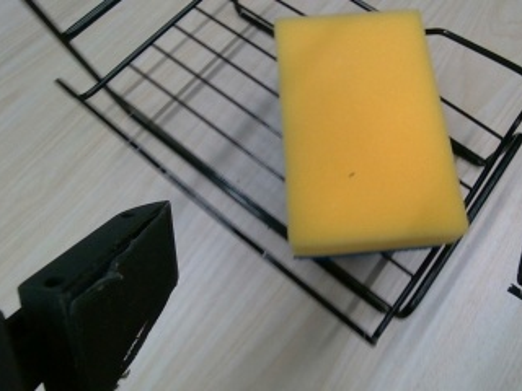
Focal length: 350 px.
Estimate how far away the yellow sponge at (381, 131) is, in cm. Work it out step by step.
Real size ≈ 6.9 cm
Endpoints: (285, 139), (446, 126)
Size in pixels = sqrt((446 - 285)^2 + (139 - 126)^2) = 162 px
Depth = focal length * real size / size in pixels = 350 * 6.9 / 162 = 14.9 cm
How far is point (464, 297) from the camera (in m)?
0.190
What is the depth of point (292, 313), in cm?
18.6
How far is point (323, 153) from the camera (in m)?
0.147
